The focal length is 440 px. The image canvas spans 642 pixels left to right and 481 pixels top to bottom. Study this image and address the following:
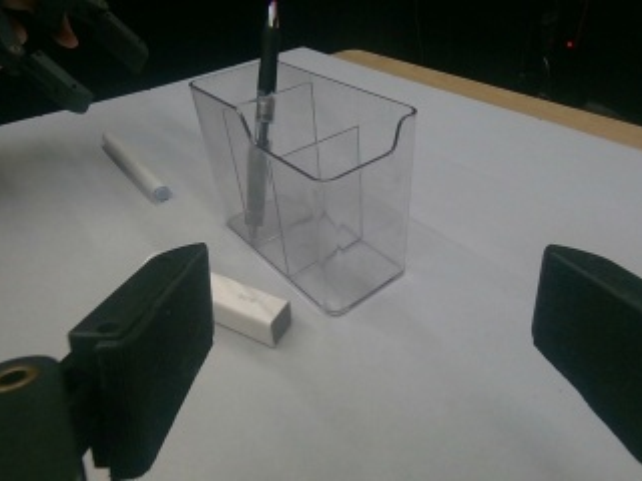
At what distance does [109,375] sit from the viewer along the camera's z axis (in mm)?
63

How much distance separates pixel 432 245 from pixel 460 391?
0.11 meters

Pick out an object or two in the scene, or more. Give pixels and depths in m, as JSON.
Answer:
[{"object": "block", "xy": [245, 309], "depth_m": 0.219}, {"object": "organizer", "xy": [322, 191], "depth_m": 0.186}]

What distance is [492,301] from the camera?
240 mm

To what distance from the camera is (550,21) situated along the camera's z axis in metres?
1.62

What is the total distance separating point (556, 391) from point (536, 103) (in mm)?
411

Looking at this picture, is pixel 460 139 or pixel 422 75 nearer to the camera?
pixel 460 139

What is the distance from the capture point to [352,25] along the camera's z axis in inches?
50.69

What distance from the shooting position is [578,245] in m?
0.27

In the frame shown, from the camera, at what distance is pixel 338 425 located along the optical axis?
0.622ft

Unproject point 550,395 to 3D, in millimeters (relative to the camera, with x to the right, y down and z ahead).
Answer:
(103, 70, 193)

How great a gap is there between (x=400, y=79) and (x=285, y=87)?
303 mm

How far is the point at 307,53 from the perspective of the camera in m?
0.65

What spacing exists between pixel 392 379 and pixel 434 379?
0.78 inches

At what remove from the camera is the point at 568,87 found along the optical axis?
1.84 m

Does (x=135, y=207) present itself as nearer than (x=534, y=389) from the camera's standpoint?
No

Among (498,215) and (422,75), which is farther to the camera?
(422,75)

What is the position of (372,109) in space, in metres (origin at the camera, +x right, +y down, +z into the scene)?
(0.027, -0.069, 0.227)
